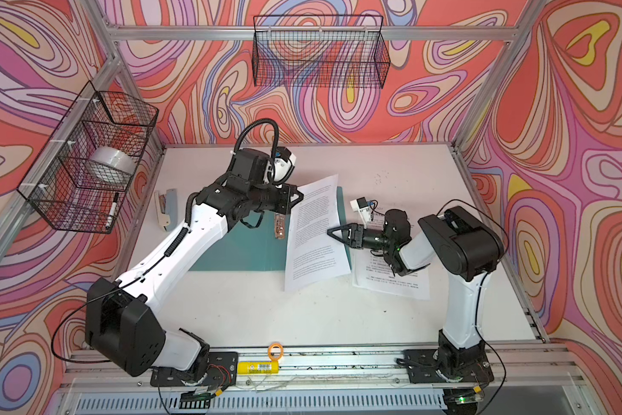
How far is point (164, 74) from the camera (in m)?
1.042
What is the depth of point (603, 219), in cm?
68.4
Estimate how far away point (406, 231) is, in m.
0.791
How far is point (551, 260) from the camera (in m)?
0.826
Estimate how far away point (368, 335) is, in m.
0.804
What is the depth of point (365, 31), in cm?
90.6
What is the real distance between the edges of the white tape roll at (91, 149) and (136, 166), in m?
0.118
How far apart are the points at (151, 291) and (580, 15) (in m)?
1.076
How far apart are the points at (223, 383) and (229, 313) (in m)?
0.159
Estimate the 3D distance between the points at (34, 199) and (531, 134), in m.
1.234
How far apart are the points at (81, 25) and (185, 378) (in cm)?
91.3
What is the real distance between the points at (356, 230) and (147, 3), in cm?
85.8
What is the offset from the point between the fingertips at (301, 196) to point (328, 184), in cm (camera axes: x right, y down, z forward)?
7.7, -2.8, 10.8
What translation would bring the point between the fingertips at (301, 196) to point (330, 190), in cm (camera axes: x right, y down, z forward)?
8.4, -1.2, 11.4
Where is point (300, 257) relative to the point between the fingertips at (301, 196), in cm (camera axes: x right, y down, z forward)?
-0.2, 17.1, 7.3
